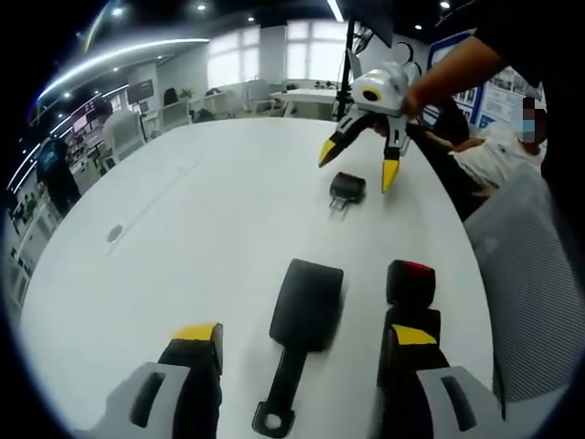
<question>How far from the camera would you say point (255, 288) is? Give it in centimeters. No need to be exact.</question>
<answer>19 cm</answer>
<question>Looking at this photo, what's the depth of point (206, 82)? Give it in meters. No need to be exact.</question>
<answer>3.28 m</answer>
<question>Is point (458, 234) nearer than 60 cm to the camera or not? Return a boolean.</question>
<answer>True</answer>
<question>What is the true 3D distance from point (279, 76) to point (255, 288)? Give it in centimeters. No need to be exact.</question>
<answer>468 cm</answer>
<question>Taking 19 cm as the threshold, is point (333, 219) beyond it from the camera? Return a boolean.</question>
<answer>True</answer>
